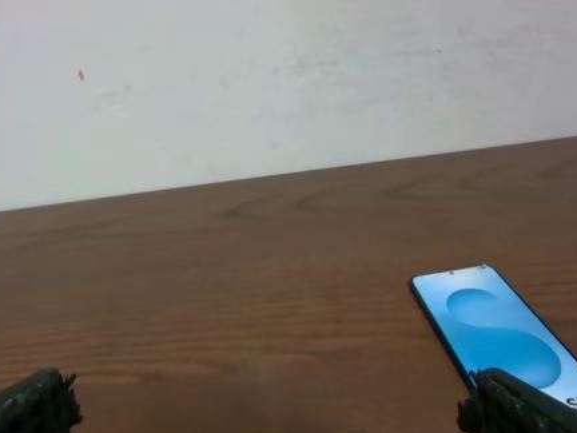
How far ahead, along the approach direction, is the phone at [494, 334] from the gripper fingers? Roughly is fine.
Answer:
Around 18 cm to go.
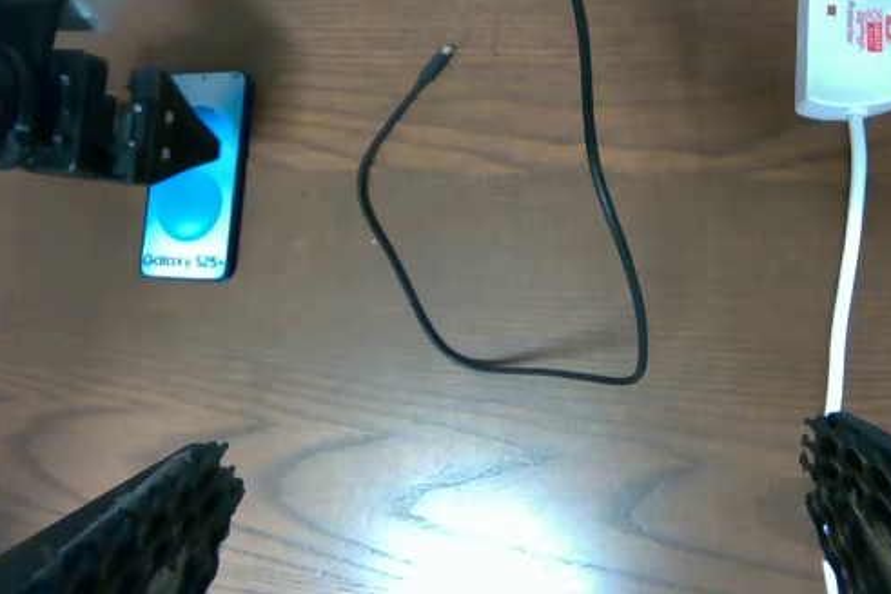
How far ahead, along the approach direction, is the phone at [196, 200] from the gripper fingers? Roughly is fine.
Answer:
Around 33 cm to go.
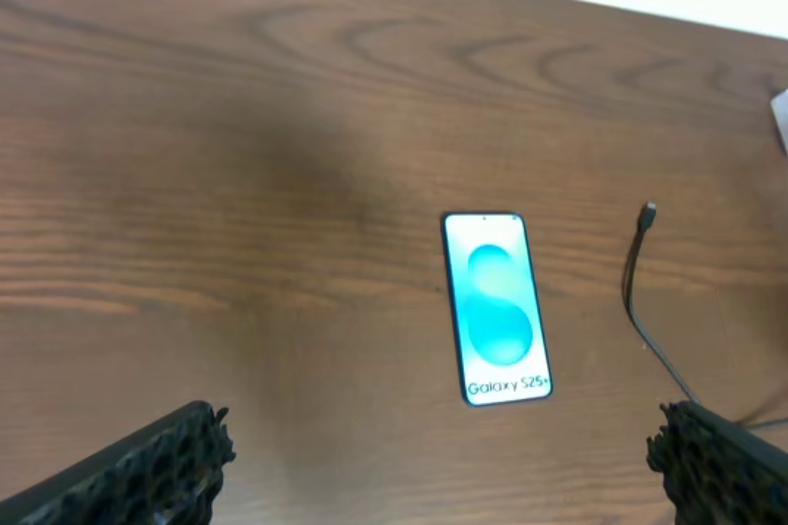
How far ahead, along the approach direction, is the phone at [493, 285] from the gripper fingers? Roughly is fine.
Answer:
Around 27 cm to go.
